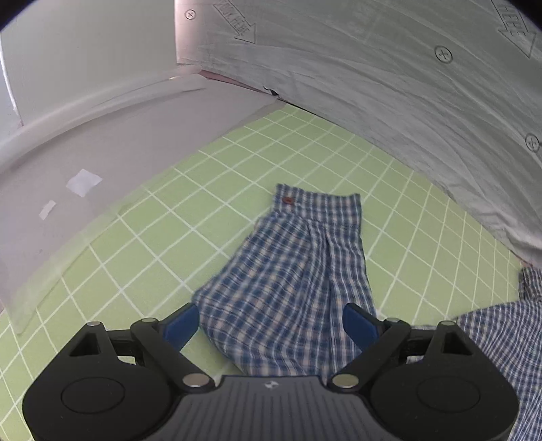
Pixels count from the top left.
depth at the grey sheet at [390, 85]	31.7 centimetres
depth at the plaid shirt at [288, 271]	21.9 centimetres
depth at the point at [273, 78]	42.6 centimetres
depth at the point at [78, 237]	22.2 centimetres
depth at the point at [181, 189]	27.4 centimetres
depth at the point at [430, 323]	21.1 centimetres
